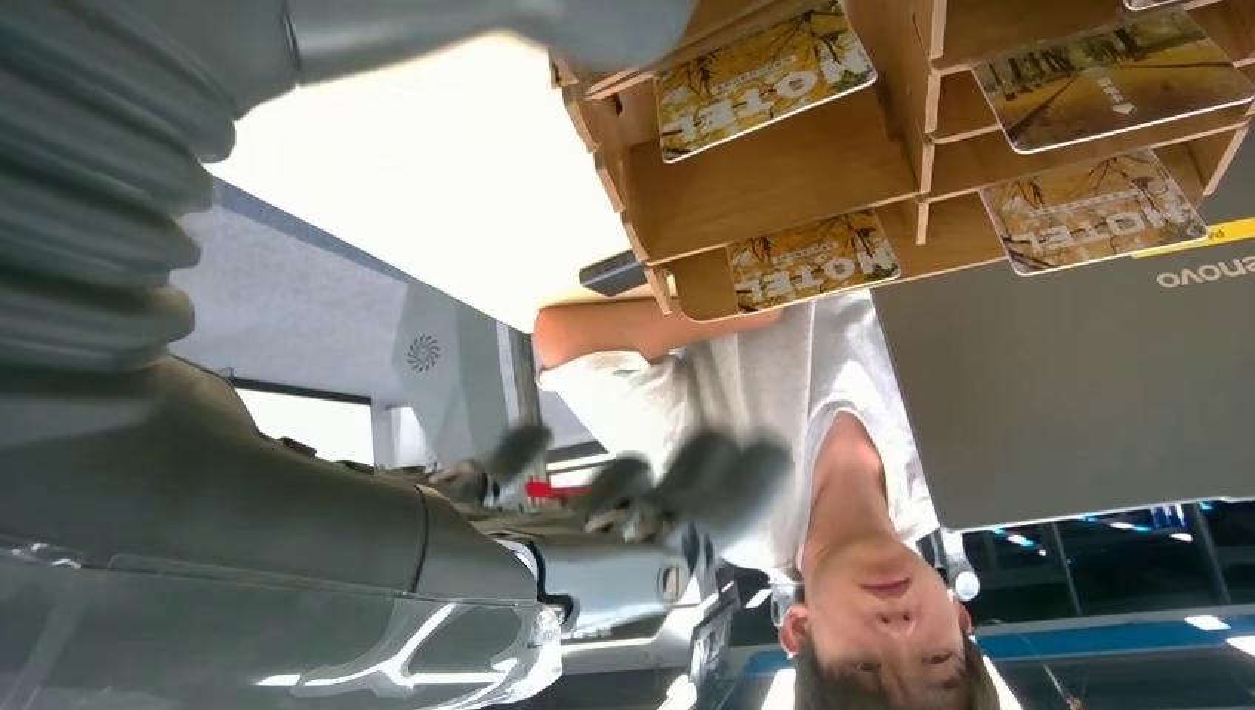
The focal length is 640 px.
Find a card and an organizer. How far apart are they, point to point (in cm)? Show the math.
Card: at (799, 62), depth: about 15.4 cm
Organizer: at (896, 151), depth: about 21.0 cm
Difference across the image: about 4.8 cm
Depth difference = 21.0 - 15.4 = 5.6 cm
Straight-line distance = sqrt(difference across the image^2 + depth difference^2) = sqrt(4.8^2 + 5.6^2) = 7.4 cm
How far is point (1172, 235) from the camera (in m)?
0.177
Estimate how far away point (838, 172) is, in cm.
21.5
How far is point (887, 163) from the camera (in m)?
0.210
